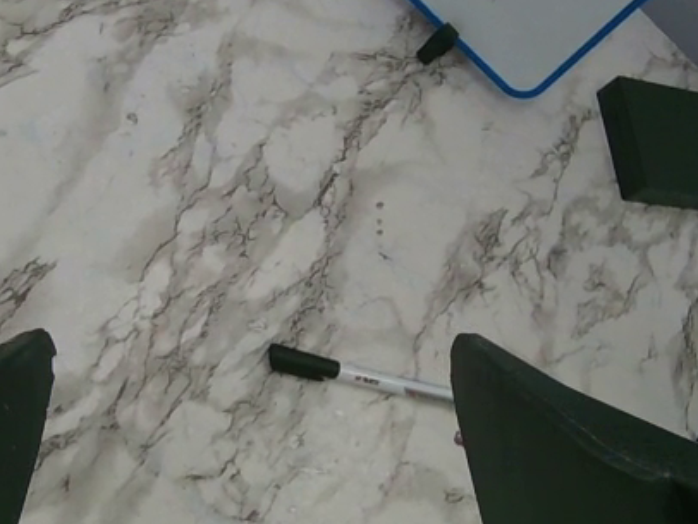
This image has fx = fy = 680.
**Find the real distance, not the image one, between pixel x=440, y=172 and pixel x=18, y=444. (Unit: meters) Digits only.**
0.390

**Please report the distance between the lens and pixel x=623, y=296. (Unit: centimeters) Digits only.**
51.2

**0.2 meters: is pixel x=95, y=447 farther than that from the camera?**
yep

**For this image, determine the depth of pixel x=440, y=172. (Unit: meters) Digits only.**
0.480

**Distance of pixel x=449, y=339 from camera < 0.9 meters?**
yep

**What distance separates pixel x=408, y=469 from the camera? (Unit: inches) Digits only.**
15.5

